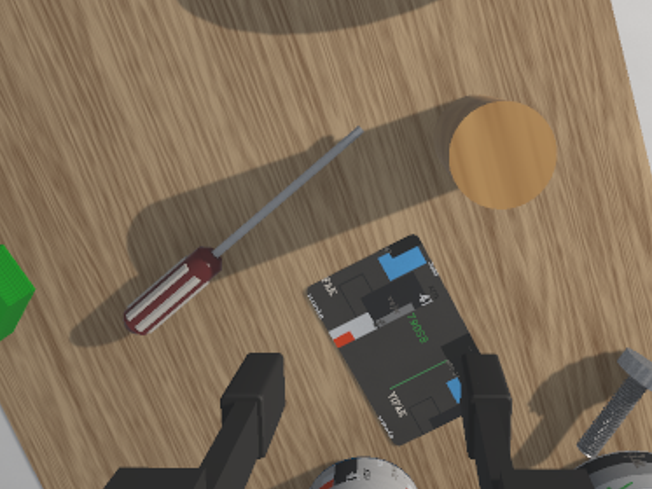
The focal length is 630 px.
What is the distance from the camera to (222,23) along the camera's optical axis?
0.250m

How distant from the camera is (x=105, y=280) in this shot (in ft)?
0.927

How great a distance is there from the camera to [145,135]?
265mm

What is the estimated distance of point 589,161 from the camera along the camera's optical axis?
0.826ft

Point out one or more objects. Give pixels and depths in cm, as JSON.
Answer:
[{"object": "card", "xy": [397, 336], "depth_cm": 27.8}, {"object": "cylinder", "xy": [495, 151], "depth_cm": 19.7}, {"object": "bolt", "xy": [624, 400], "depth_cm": 26.3}, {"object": "screwdriver", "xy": [207, 261], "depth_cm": 26.3}]

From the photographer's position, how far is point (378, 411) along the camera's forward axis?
28.8 centimetres

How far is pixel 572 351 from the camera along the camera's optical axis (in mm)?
275

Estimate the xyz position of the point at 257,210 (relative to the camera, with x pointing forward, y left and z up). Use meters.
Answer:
(0.269, 0.028, 0.014)

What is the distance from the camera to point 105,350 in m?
0.291

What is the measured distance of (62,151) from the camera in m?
0.269
